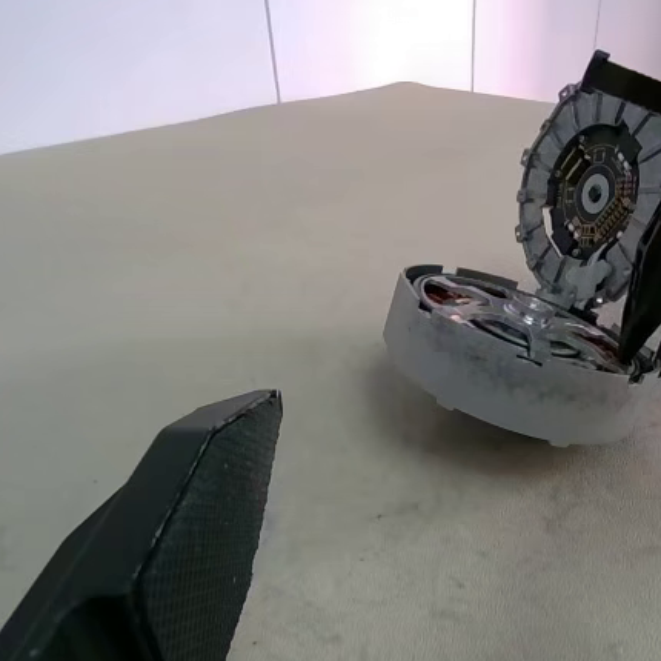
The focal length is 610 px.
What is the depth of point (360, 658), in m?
0.144
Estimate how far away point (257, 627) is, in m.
0.150
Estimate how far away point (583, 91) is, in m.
0.194
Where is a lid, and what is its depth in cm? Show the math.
Position in the image: (600, 163)
Edge pixels: (543, 294), (625, 102)
Apparent span = √((625 - 543)² + (294 - 102)²) = 209 px
True span ≈ 7.6 cm
Distance = focal length · true span / apparent span = 610 · 7.6 / 209 = 22.2 cm
